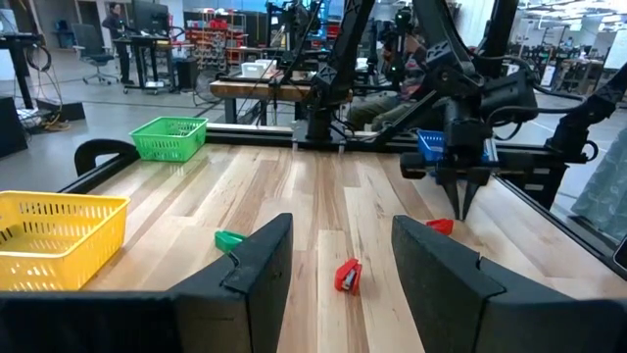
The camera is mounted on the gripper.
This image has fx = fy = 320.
In camera coordinates, the spot at (458, 111) has a depth of fifty-one centimetres.
The distance from the camera to the spot at (492, 191) is fifty-nine centimetres.
From the camera's viewpoint, the closer of the spot at (168, 235) and the spot at (569, 204) is the spot at (168, 235).
